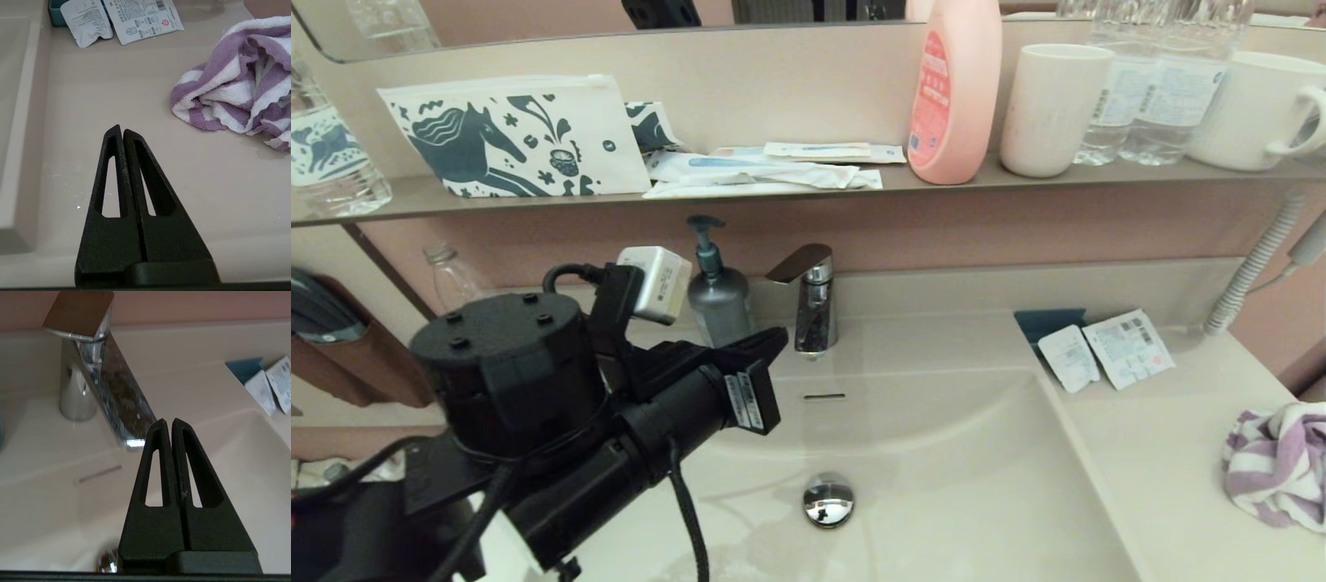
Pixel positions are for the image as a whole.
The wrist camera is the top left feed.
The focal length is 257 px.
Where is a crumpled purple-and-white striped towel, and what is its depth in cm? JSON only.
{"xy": [266, 77], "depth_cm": 27.9}
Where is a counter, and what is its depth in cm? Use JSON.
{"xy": [129, 101], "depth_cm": 33.2}
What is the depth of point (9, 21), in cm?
36.3
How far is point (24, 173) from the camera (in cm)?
22.6
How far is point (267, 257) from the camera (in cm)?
22.0
